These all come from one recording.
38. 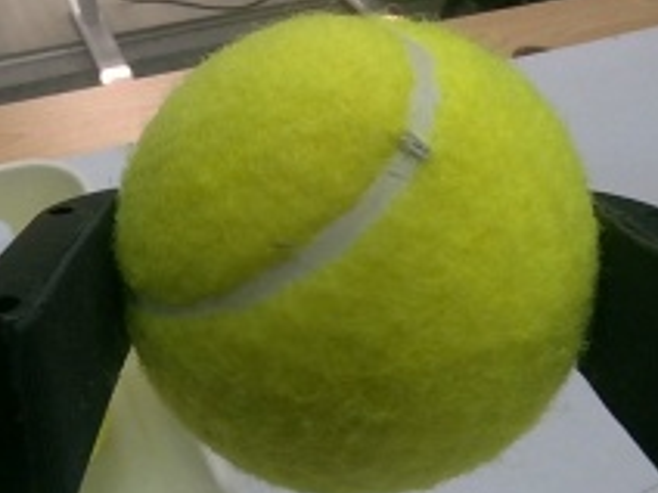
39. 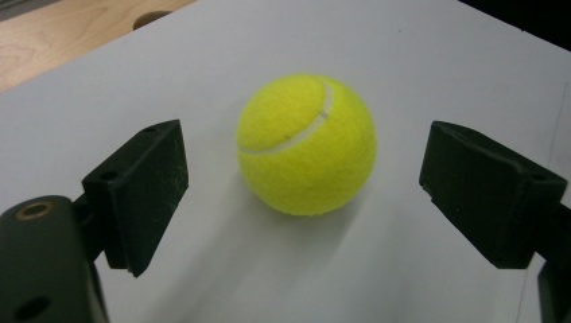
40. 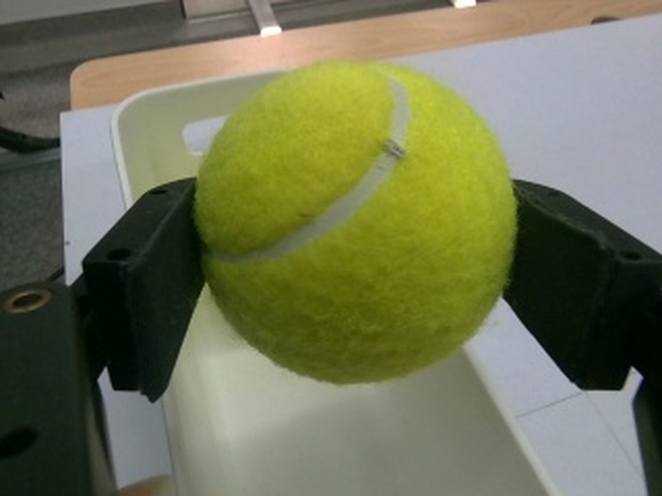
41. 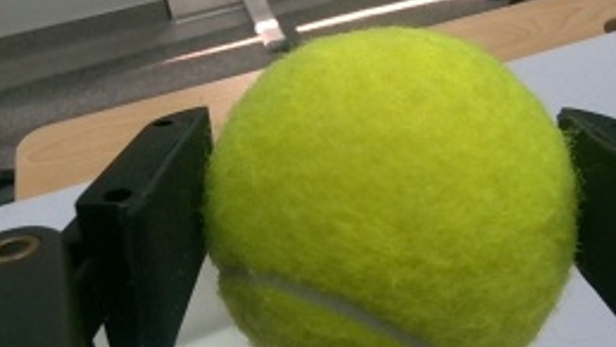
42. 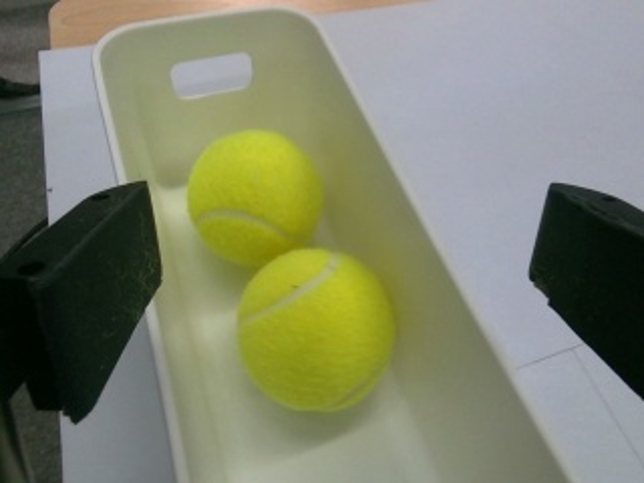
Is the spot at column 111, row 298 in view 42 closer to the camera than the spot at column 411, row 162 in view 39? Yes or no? yes
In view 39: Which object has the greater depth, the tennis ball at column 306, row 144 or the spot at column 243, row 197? the spot at column 243, row 197
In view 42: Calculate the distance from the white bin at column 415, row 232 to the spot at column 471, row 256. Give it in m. 0.110 m
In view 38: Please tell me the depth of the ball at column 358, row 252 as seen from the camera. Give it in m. 0.078 m
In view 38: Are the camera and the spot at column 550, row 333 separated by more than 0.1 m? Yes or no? no
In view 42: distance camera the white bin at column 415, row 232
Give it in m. 0.152 m
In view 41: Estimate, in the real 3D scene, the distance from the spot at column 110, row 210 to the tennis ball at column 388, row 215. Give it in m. 0.041 m
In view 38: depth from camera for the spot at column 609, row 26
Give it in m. 0.626 m
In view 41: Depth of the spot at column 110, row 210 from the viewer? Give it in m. 0.075 m
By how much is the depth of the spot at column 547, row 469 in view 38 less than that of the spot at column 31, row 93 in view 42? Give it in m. 0.866 m
